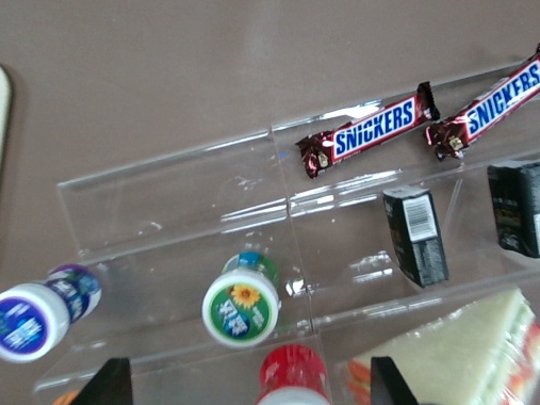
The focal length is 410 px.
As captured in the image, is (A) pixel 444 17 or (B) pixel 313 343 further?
(A) pixel 444 17

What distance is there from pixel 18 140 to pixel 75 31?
0.438 ft

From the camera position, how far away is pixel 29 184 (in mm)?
463

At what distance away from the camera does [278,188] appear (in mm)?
450

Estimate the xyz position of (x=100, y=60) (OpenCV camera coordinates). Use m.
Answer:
(-0.181, -0.152, 0.447)

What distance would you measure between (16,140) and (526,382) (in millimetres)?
525

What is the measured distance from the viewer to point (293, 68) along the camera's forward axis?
43.9 cm

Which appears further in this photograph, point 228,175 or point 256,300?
point 228,175

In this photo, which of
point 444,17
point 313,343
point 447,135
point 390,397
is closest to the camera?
point 390,397

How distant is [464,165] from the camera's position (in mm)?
434

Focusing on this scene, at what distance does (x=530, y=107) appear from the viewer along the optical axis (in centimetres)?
42.6

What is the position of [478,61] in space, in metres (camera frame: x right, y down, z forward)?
(0.219, -0.148, 0.428)

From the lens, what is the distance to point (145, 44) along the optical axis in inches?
17.46

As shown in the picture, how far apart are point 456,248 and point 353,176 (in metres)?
0.139

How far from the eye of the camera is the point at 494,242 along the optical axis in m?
0.438

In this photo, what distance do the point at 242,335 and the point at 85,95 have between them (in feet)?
1.048

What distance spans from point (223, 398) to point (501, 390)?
204mm

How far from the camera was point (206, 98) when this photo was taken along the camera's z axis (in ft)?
1.462

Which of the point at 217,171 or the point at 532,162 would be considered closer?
the point at 532,162

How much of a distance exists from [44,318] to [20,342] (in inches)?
1.06

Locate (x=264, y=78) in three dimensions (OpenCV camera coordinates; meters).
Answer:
(-0.005, -0.131, 0.441)

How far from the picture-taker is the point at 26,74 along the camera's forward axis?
45.2 cm

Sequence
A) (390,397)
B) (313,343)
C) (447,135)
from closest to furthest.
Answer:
(390,397) < (313,343) < (447,135)
